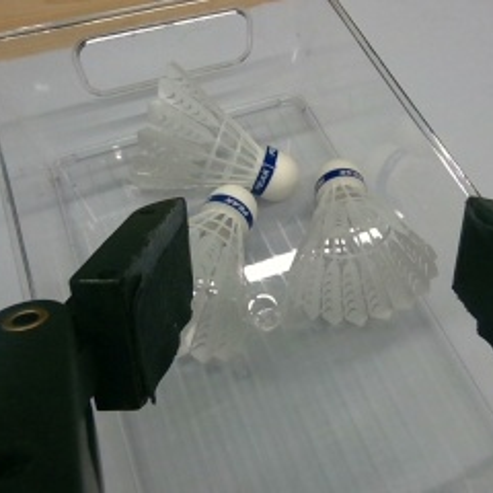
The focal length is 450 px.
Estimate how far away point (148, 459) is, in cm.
18.1
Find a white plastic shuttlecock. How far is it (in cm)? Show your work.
Position in the image: (364, 270)
Endpoints: (306, 233), (436, 271)
Size in pixels = sqrt((436 - 306)^2 + (271 - 233)^2) = 135 px
Actual size: about 6.1 cm
Depth = focal length * actual size / size in pixels = 450 * 6.1 / 135 = 20.3 cm
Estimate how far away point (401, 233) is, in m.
0.19
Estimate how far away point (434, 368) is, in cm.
21.0
